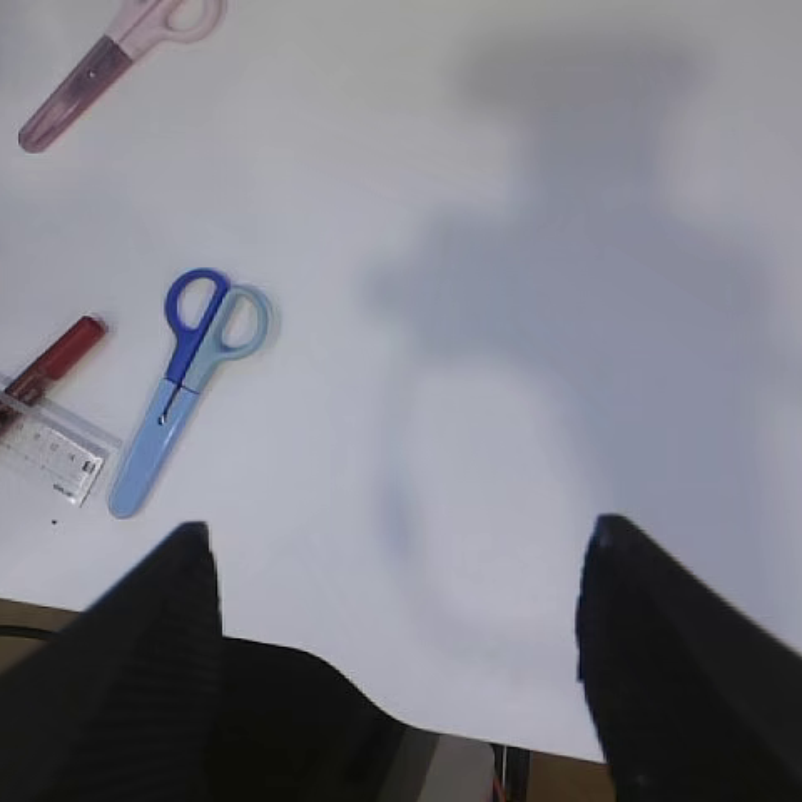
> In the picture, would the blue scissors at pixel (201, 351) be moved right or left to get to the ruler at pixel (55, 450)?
left
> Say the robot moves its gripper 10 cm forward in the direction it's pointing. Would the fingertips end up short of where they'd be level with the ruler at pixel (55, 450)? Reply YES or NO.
YES
